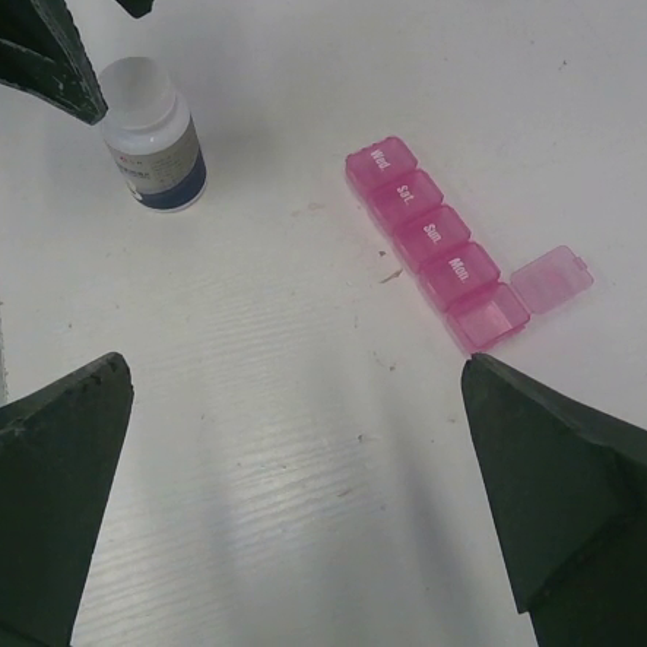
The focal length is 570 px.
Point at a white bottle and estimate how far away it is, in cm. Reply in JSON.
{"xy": [149, 135], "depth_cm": 30.0}
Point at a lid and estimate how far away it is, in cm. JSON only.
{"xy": [558, 275], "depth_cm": 31.2}
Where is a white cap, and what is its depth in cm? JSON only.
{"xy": [140, 92], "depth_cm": 29.0}
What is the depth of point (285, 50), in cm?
41.5
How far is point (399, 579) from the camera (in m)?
0.28
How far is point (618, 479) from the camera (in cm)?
7.7
